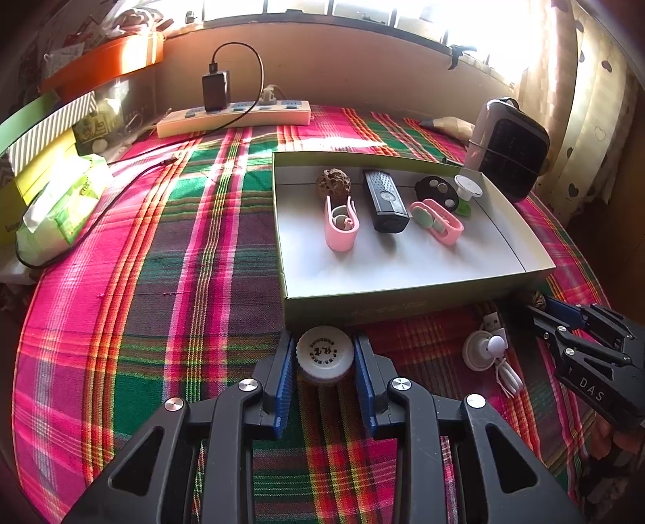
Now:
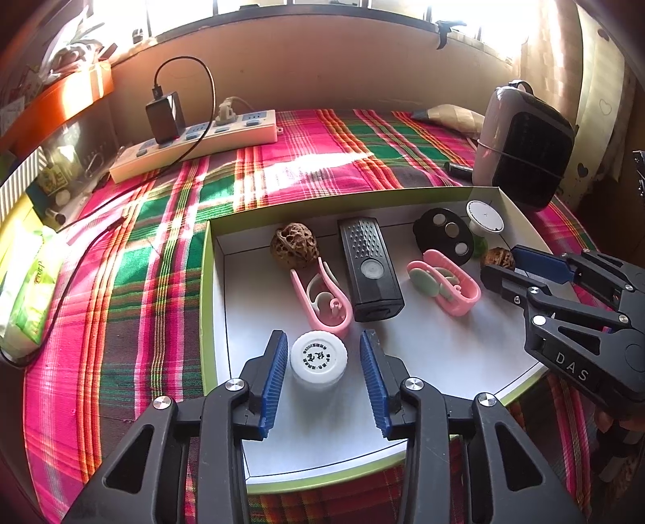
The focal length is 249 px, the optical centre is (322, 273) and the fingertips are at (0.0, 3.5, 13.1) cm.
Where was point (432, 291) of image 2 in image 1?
[428, 223]
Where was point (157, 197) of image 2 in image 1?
[207, 148]
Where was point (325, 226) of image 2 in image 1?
[354, 176]
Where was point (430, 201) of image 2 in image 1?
[428, 172]
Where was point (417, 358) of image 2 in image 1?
[417, 262]
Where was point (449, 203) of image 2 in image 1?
[442, 175]
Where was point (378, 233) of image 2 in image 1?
[391, 181]
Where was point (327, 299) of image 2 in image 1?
[343, 218]
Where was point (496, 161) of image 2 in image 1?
[481, 155]
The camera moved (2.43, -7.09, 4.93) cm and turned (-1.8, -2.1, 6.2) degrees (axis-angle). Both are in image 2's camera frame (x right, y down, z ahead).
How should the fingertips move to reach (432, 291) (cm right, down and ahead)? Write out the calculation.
Same point in image 1: (428, 223)
Lens distortion: too large to triangulate
Depth: about 14.5 cm
Right of the camera: about 6.9 cm
Down from the camera: about 1.1 cm
Offset = (right, down, depth) - fingertips = (6.9, 1.1, 14.5) - (0.0, 3.5, 13.1) = (6.9, -2.4, 1.4) cm
Is that point where the fingertips would close? no
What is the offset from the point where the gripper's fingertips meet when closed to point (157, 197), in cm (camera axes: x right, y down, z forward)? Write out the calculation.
Same point in image 1: (207, 148)
Lens distortion: too large to triangulate
Depth: about 22.0 cm
Right of the camera: about -18.0 cm
Down from the camera: about -8.4 cm
Offset = (right, down, depth) - fingertips = (-18.0, -8.4, 22.0) - (0.0, 3.5, 13.1) = (-18.0, -11.9, 8.9) cm
Is that point where the fingertips would close? no
